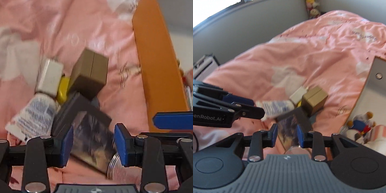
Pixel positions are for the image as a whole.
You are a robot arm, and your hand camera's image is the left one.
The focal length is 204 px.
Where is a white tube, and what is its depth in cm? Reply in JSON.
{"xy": [37, 113], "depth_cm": 26.9}
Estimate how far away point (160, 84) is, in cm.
30.9
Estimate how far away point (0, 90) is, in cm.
26.5
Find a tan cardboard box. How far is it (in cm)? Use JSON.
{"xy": [90, 73], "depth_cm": 29.9}
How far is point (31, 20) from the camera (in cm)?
35.1
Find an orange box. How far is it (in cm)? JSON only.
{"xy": [160, 73], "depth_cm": 31.2}
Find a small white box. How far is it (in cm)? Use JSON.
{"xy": [50, 78], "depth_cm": 32.5}
